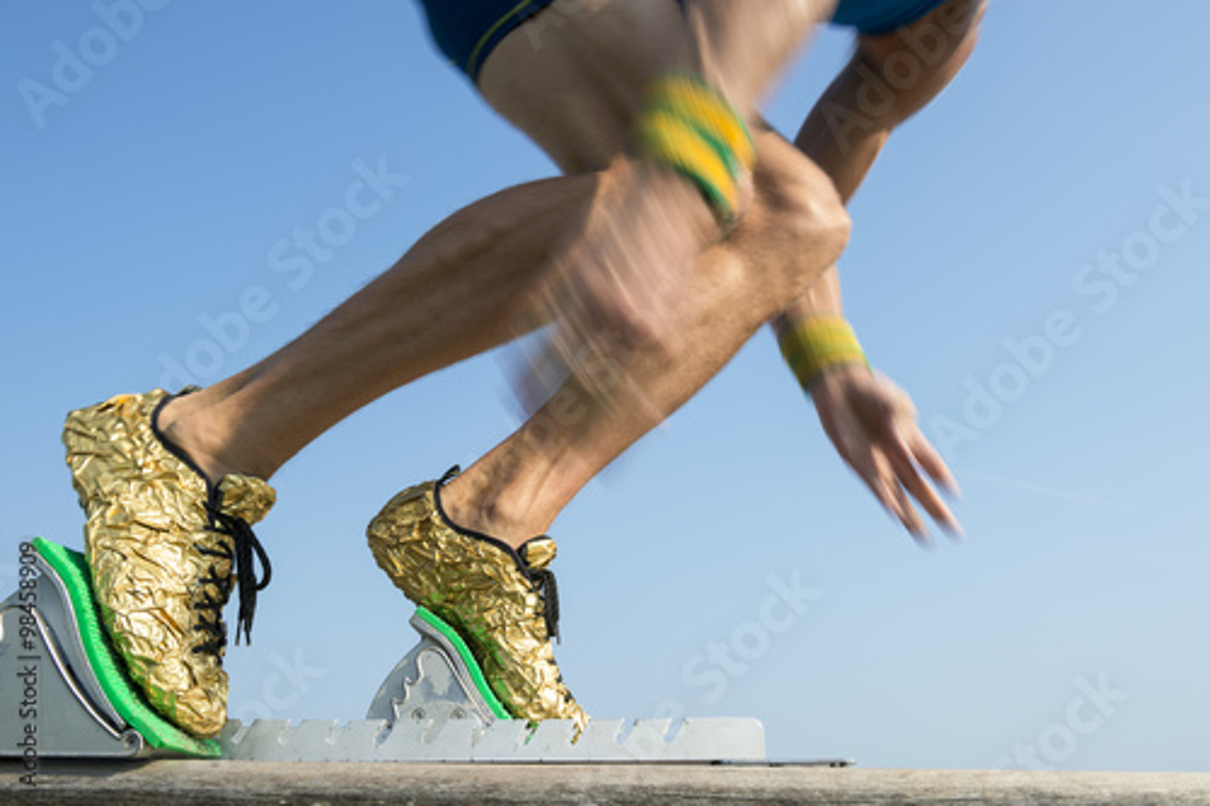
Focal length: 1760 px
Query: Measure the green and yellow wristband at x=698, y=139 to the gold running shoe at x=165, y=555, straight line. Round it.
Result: They're about 60 centimetres apart.
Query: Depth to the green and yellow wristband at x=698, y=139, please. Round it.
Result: The green and yellow wristband at x=698, y=139 sits about 110 centimetres away.
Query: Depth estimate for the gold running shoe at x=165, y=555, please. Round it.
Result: 143 centimetres, roughly.
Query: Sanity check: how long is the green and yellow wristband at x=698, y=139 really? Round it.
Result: Probably 9 centimetres.
